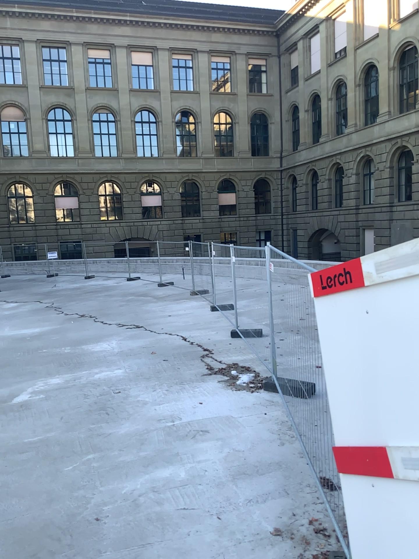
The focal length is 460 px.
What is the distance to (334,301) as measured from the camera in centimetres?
259

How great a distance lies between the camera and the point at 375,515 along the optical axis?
2.36 m

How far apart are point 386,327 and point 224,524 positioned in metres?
2.33

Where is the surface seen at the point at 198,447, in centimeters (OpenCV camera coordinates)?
(-10, 179, 474)

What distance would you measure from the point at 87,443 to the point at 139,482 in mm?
968

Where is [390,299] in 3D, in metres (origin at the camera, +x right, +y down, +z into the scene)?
(0.86, 0.12, 2.18)

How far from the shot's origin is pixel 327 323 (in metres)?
2.68

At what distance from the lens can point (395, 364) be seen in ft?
7.12

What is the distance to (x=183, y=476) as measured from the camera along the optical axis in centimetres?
426

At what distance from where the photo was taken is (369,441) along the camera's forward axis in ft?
7.76

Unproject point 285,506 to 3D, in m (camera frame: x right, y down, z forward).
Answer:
(0.64, 1.92, 3.80)

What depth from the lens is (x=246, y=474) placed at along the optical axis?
4.27m

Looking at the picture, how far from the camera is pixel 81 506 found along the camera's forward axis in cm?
388

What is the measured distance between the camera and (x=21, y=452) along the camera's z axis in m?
4.73
